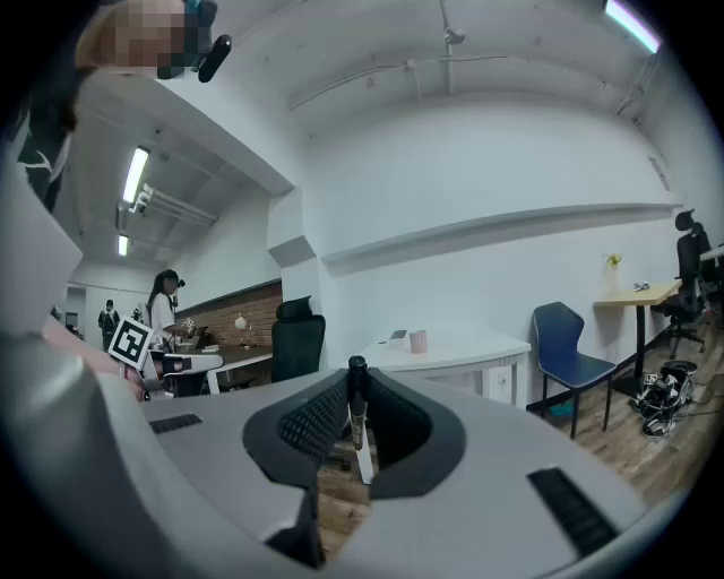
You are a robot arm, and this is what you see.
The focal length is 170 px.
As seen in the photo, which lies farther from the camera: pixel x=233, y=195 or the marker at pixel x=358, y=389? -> pixel x=233, y=195
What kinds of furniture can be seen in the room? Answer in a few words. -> Tables, office chairs, a blue chair
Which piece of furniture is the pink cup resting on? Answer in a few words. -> The white table
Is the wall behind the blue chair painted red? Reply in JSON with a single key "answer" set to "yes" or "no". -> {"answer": "no"}
